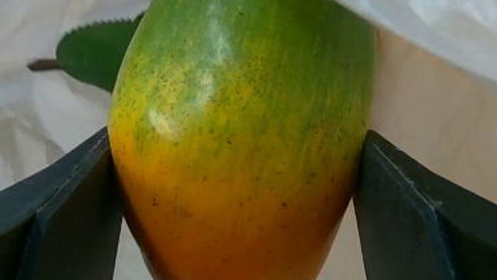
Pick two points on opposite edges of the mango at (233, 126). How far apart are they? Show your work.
Actual size ≈ 6.1 cm
Endpoints: (116, 79), (356, 176)
Size in the image = √((356 - 116)² + (176 - 79)²) = 259 px
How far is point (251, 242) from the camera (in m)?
0.110
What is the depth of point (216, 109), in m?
0.107
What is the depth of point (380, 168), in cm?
11.4
